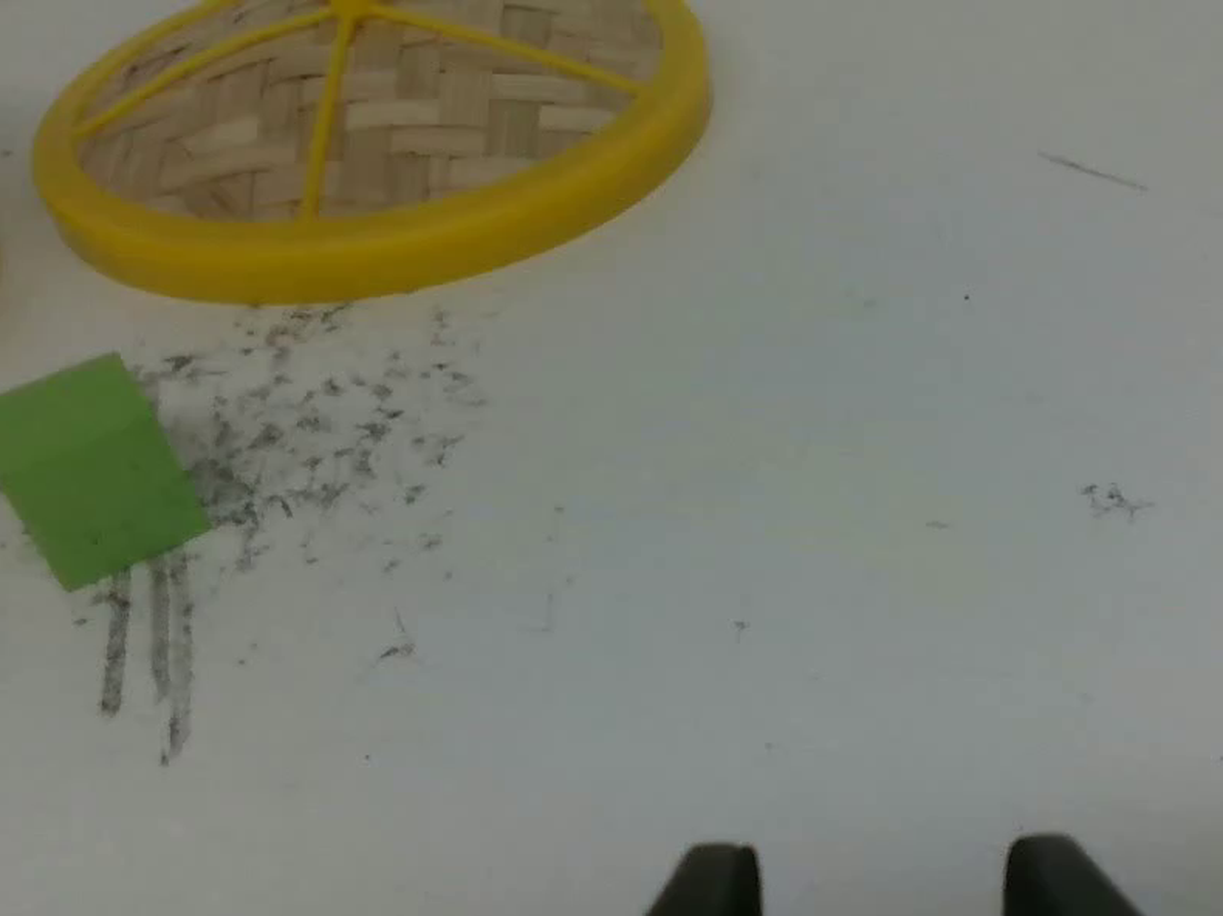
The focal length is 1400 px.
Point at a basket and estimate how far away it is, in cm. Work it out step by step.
Pixel: (311, 149)
Opposite edges: (34, 151), (689, 151)
Size in pixels = 689 - 34 = 655 px
Actual size ≈ 18.0 cm
Distance = focal length · actual size / size in pixels = 1400 · 18.0 / 655 = 38.5 cm
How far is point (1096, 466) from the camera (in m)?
0.285
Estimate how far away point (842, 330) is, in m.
0.326
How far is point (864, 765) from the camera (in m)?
0.236
